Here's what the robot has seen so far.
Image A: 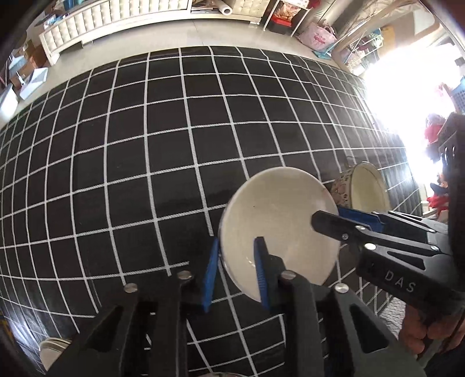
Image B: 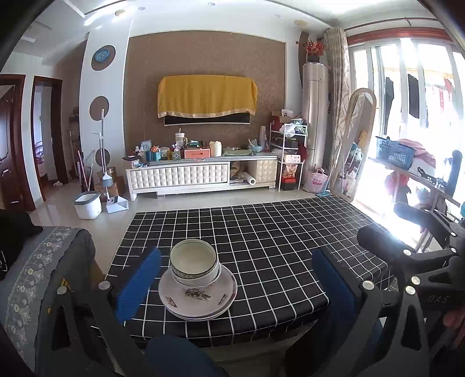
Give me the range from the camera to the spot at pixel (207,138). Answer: The spot at pixel (207,138) sits about 2069 mm away.
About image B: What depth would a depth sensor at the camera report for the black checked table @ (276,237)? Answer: The camera is 617 mm from the black checked table @ (276,237).
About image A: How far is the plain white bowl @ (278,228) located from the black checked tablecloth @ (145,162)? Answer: I'd say 150 mm.
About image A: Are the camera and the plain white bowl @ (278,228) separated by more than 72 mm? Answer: yes
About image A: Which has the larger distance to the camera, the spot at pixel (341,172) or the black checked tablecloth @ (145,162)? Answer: Probably the spot at pixel (341,172).
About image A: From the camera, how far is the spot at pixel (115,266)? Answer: It's about 134 mm away.
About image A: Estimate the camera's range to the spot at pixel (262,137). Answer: It's roughly 204 mm from the lens.
